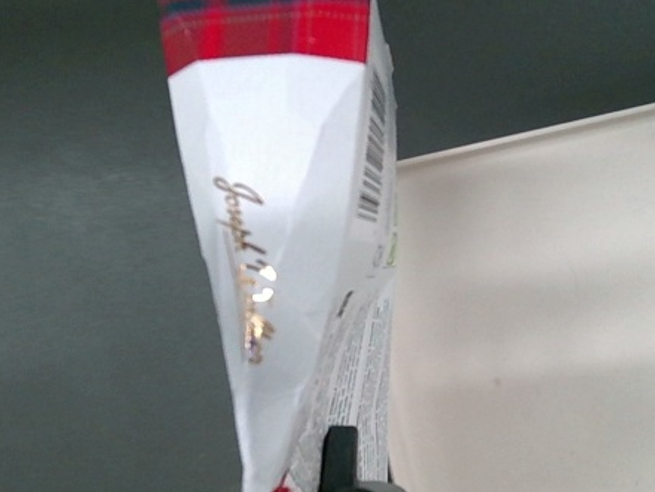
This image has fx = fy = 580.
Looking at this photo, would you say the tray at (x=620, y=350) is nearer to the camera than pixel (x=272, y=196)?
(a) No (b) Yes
a
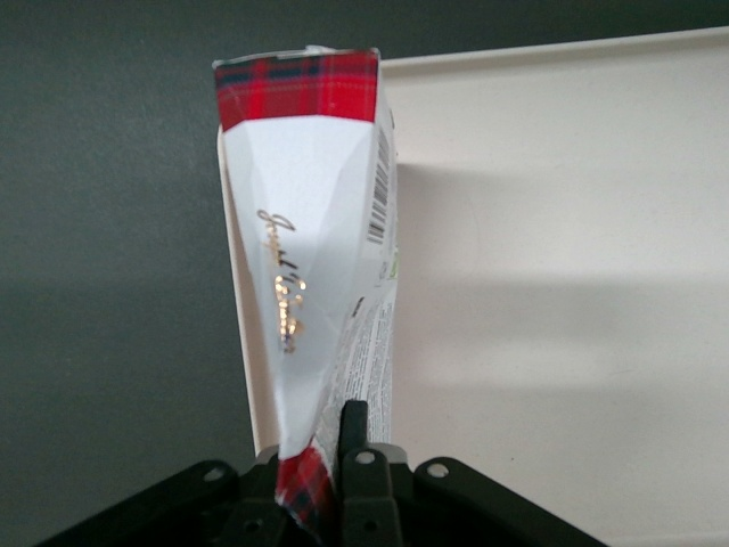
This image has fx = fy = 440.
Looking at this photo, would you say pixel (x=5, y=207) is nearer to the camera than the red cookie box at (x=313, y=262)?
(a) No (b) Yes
a
